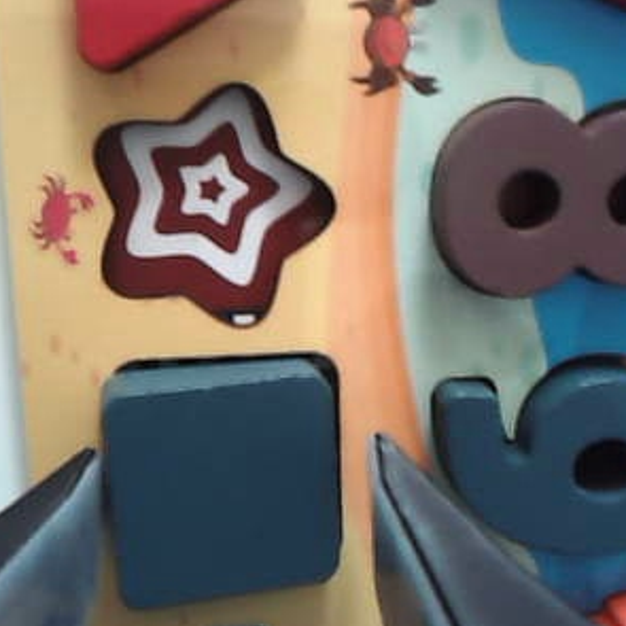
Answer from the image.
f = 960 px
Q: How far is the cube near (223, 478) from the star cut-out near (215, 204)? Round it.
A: 4 cm
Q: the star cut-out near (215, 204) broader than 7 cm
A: No
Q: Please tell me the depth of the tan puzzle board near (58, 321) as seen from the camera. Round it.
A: 14 cm
